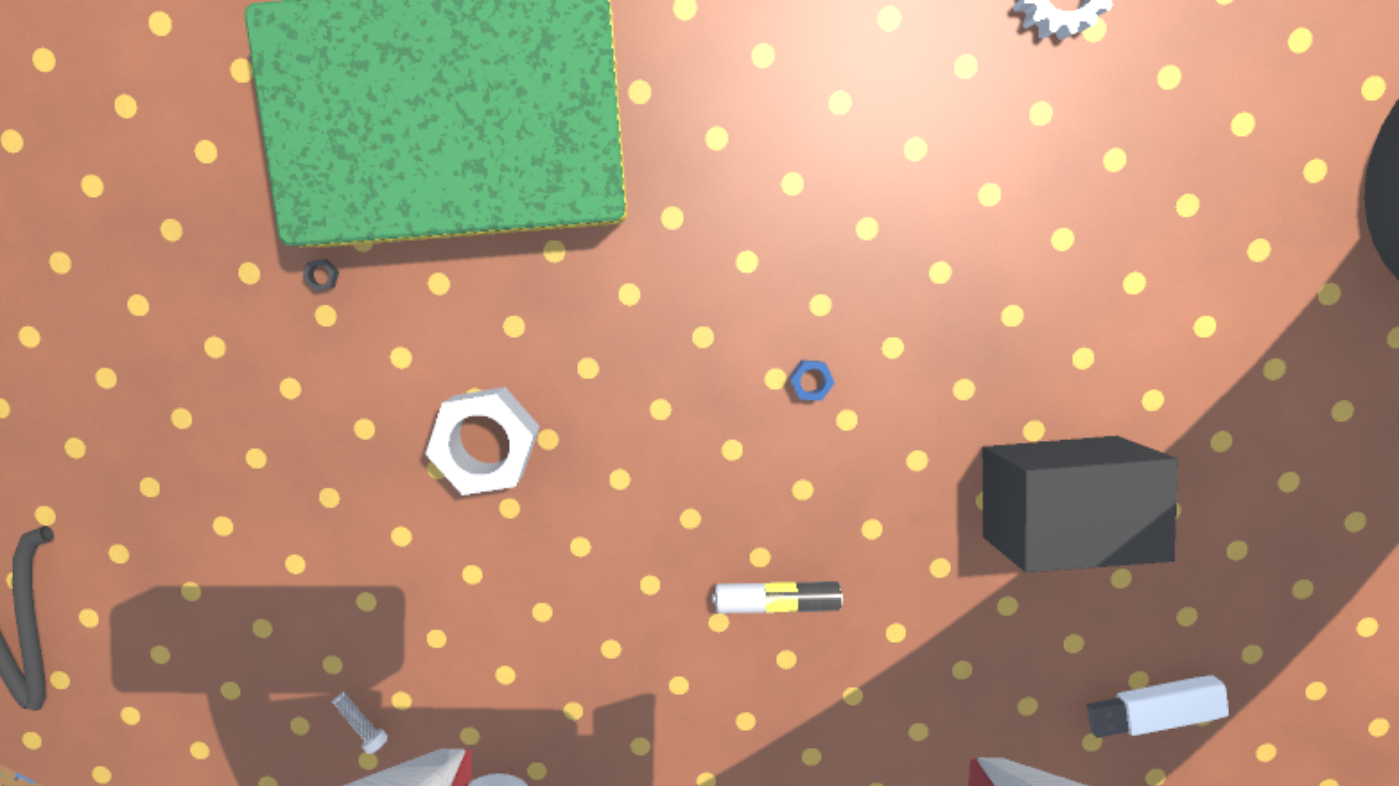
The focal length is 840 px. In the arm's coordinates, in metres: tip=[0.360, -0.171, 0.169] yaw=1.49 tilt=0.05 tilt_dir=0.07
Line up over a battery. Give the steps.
Battery: pixel (777, 596)
Spot straight below the gripper: (684, 492)
Error right in the picture ≈ 0.033 m
Error up in the picture ≈ -0.035 m
Picture right, in the arm's axes = (cos(yaw), sin(yaw)) = (cos(1.49), sin(1.49)) = (0.081, 0.997)
Picture up, in the arm's axes = (-sin(yaw), cos(yaw)) = (-0.997, 0.081)
Move = error right × picture right + error up × picture up = 0.033 × (0.081, 0.997) + (-0.035) × (-0.997, 0.081) = (0.038, 0.030) m
Target = tip + move = (0.360, -0.171) + (0.038, 0.030) = (0.398, -0.141) m
Distance to move = √(0.038² + 0.030²) = 0.048 m
Lined up before moving (within 0.02 m)? 0.048 ≥ 0.02, so no
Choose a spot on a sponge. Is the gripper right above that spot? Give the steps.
Sponge: pixel (436, 117)
Spot straight below the gripper: (684, 492)
Error right in the picture ≈ -0.077 m
Error up in the picture ≈ 0.122 m
Picture right, in the arm's axes = (cos(yaw), sin(yaw)) = (cos(1.49), sin(1.49)) = (0.081, 0.997)
Picture up, in the arm's axes = (-sin(yaw), cos(yaw)) = (-0.997, 0.081)
Move = error right × picture right + error up × picture up = -0.077 × (0.081, 0.997) + 0.122 × (-0.997, 0.081) = (-0.128, -0.067) m
Target = tip + move = (0.360, -0.171) + (-0.128, -0.067) = (0.232, -0.238) m
Distance to move = √((-0.128)² + (-0.067)²) = 0.144 m
Lined up (within 0.02 m)? 0.144 ≥ 0.02, so no
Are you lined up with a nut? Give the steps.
Nut: pixel (816, 392)
Spot straight below the gripper: (684, 492)
Error right in the picture ≈ 0.045 m
Error up in the picture ≈ 0.037 m
Picture right, in the arm's axes = (cos(yaw), sin(yaw)) = (cos(1.49), sin(1.49)) = (0.081, 0.997)
Picture up, in the arm's axes = (-sin(yaw), cos(yaw)) = (-0.997, 0.081)
Move = error right × picture right + error up × picture up = 0.045 × (0.081, 0.997) + 0.037 × (-0.997, 0.081) = (-0.033, 0.048) m
Target = tip + move = (0.360, -0.171) + (-0.033, 0.048) = (0.327, -0.123) m
Distance to move = √((-0.033)² + 0.048²) = 0.058 m
Lined up (within 0.02 m)? 0.058 ≥ 0.02, so no
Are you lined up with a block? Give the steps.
Block: pixel (1080, 503)
Spot straight below the gripper: (684, 492)
Error right in the picture ≈ 0.123 m
Error up in the picture ≈ 0.007 m
Picture right, in the arm's axes = (cos(yaw), sin(yaw)) = (cos(1.49), sin(1.49)) = (0.081, 0.997)
Picture up, in the arm's axes = (-sin(yaw), cos(yaw)) = (-0.997, 0.081)
Move = error right × picture right + error up × picture up = 0.123 × (0.081, 0.997) + 0.007 × (-0.997, 0.081) = (0.003, 0.123) m
Target = tip + move = (0.360, -0.171) + (0.003, 0.123) = (0.363, -0.048) m
Distance to move = √(0.003² + 0.123²) = 0.123 m
Lined up (within 0.02 m)? 0.123 ≥ 0.02, so no
